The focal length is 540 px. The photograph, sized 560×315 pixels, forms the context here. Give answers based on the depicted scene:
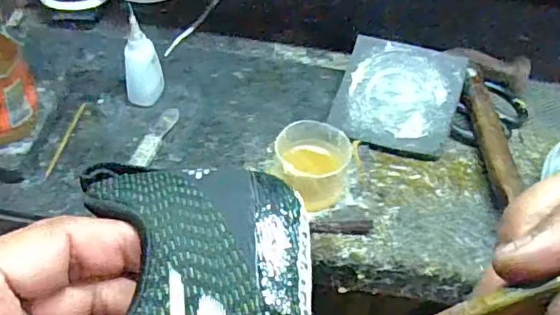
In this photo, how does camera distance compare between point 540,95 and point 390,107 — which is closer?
point 390,107

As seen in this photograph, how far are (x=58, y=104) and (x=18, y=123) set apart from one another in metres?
0.062

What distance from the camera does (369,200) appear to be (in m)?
0.499

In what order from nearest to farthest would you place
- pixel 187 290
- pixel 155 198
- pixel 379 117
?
pixel 187 290 < pixel 155 198 < pixel 379 117

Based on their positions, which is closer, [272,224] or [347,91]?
[272,224]

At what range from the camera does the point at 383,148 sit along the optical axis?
54.0cm

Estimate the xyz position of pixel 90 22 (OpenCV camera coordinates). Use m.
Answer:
(-0.230, -0.164, 0.656)

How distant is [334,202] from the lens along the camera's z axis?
0.489 meters

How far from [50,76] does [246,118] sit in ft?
0.701

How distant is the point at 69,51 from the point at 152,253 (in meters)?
0.498

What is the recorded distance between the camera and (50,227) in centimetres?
16.8

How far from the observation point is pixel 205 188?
0.191 meters

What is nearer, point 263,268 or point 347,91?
point 263,268

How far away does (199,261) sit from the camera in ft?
0.560

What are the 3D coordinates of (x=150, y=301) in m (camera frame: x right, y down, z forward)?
(-0.039, 0.044, 0.164)

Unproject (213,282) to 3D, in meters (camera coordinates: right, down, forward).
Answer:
(-0.021, 0.039, 0.168)

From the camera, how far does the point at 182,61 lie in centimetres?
61.7

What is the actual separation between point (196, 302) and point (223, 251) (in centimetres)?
1.8

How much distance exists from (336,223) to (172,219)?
1.018ft

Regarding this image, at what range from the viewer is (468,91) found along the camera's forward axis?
55.5cm

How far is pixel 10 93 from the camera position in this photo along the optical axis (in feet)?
1.548

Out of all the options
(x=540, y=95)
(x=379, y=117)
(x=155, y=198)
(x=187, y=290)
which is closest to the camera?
(x=187, y=290)

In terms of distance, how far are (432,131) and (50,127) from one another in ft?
1.234
